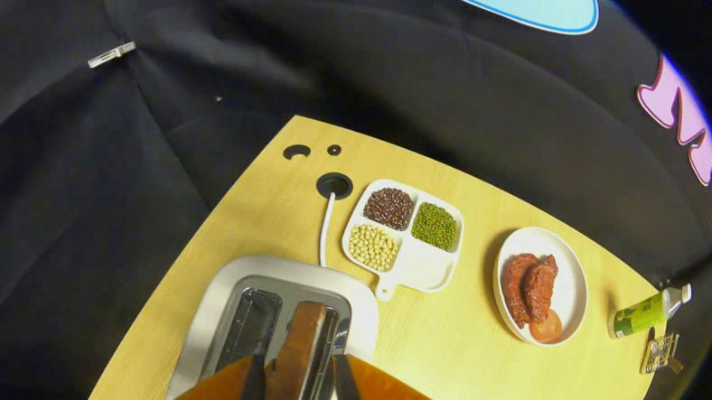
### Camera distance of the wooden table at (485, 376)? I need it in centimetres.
29.9

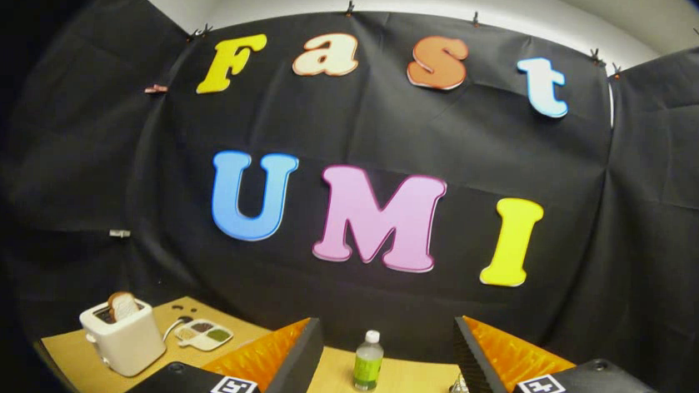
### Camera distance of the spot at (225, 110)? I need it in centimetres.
93.6

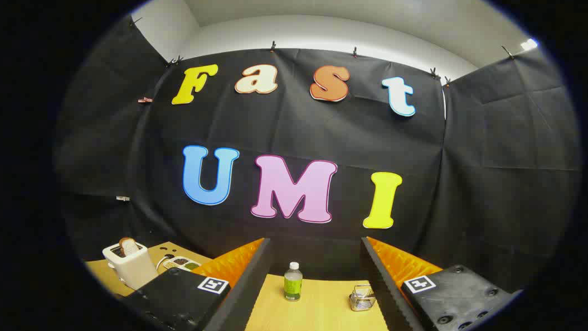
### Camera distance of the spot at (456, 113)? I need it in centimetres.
70.2

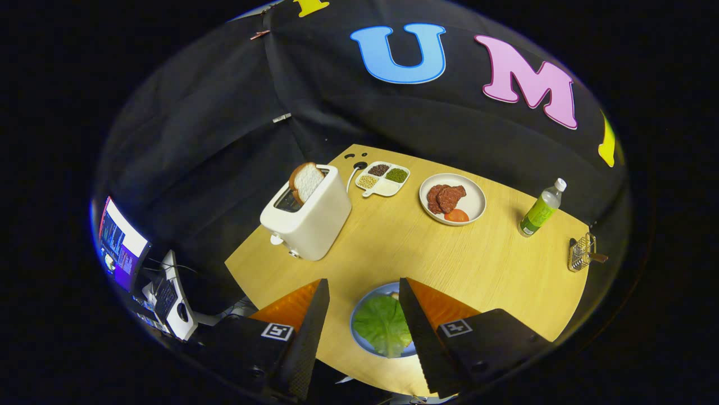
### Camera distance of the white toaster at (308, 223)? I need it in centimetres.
35.7

